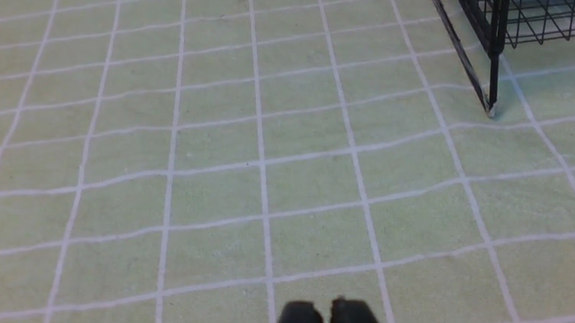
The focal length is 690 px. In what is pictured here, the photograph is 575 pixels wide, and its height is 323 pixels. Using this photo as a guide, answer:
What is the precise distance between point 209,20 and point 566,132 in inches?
9.73

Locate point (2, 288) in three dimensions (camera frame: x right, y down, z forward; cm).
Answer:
(-12.6, 5.7, 31.1)

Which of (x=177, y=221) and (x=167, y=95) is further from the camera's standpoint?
(x=167, y=95)

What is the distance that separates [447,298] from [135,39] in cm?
28.7

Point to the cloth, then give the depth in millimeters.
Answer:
(123, 163), 369 millimeters

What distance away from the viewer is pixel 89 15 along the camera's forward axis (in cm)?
49.9

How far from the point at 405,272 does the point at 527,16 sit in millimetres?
218

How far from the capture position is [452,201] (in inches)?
12.50

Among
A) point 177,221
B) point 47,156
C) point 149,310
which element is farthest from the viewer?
point 47,156

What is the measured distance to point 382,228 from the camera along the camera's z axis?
31.0 centimetres

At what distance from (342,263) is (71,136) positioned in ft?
0.598

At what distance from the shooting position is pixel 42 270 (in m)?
0.316

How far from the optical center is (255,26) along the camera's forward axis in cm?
46.1

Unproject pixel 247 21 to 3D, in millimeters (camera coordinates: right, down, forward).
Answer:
(-27, -94, 467)

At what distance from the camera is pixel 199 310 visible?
0.288 m

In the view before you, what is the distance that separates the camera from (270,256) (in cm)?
30.6

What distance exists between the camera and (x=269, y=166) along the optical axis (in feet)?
1.156

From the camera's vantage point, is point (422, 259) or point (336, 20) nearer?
point (422, 259)
